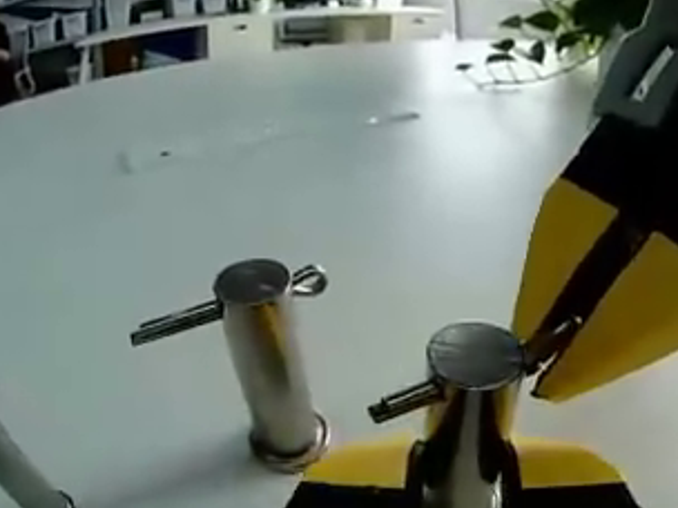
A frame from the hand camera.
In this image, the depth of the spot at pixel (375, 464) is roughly 9.4 cm.
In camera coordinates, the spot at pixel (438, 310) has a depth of 20.3 cm.
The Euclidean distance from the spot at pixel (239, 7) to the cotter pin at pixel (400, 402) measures 366.3 cm.
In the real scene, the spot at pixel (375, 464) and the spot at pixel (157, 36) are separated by 516.1 cm, point to point.
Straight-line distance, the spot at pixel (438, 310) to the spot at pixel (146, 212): 20.5 cm.
